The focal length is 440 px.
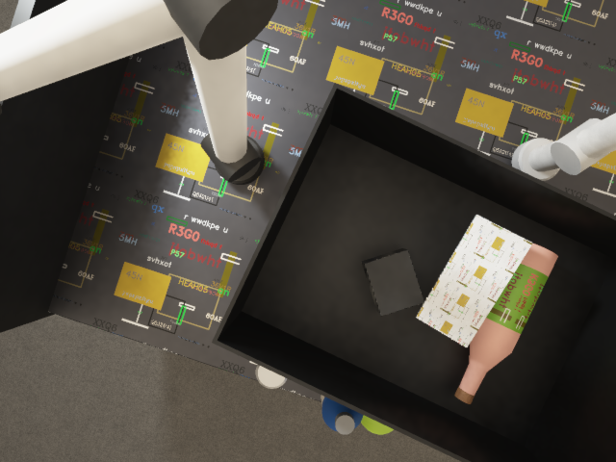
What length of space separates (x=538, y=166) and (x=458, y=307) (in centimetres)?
28.8

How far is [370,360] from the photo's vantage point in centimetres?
83.5

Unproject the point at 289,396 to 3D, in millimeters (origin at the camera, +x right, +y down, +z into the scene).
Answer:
(-65, 576, 1550)

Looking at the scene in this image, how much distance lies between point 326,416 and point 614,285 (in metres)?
0.565

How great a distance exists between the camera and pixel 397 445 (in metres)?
1.549

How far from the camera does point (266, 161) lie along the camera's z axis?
837 mm

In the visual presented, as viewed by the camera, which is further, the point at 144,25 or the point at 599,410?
the point at 599,410

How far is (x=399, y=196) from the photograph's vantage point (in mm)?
832

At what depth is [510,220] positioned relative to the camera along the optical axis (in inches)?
32.72

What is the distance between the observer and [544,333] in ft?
2.731

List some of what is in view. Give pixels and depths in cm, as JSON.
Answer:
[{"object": "box", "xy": [473, 280], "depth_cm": 72.2}, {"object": "bottle", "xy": [506, 319], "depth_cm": 75.8}]

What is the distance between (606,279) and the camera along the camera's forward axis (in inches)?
32.49

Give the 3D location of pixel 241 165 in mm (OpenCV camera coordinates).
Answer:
(-105, -104, 700)

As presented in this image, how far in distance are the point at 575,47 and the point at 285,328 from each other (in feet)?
2.478

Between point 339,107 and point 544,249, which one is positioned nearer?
point 339,107

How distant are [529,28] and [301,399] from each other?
1283mm

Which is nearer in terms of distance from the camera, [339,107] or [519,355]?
[339,107]

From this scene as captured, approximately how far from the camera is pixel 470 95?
2.731 feet
